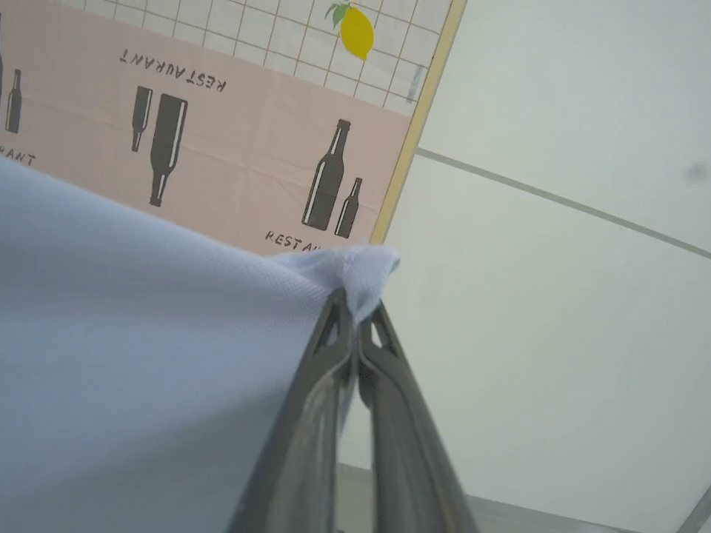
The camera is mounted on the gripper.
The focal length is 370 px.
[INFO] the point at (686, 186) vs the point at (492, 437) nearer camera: The point at (686, 186).
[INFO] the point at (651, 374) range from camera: 894 mm.
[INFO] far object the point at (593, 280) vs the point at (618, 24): The point at (593, 280).
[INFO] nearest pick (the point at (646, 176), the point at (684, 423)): The point at (646, 176).
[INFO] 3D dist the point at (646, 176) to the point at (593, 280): 238 mm.
